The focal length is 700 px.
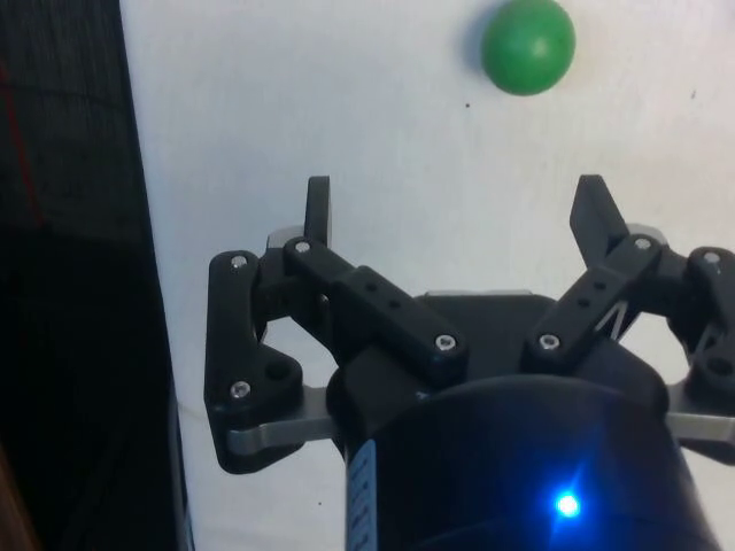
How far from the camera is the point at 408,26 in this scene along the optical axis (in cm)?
35.5

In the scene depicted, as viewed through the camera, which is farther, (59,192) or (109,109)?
(59,192)

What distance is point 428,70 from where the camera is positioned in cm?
36.8

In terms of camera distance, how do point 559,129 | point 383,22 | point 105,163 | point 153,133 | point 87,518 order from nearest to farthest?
point 383,22
point 559,129
point 153,133
point 87,518
point 105,163

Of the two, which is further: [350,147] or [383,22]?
[350,147]

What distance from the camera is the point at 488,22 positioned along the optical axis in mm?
348

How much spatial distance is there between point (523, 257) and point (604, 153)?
8.2cm

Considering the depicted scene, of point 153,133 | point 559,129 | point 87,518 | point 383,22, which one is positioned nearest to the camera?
point 383,22

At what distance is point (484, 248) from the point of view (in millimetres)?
437

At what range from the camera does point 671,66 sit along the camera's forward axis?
353mm

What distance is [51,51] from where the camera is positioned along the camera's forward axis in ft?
4.056

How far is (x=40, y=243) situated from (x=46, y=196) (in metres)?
0.117

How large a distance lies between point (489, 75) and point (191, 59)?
161 mm

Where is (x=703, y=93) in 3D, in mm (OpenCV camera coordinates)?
(170, -99, 360)

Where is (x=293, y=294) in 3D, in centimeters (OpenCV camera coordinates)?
(-2.0, 0.2, 17.8)

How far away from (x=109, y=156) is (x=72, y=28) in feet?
0.814

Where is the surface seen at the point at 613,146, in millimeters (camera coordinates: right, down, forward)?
(133, -77, 384)

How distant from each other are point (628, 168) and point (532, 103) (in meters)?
0.068

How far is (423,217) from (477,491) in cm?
33.3

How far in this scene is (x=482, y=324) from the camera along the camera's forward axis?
14.8cm

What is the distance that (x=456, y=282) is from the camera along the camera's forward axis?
45.8cm

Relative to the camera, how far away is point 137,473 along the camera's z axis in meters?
1.103
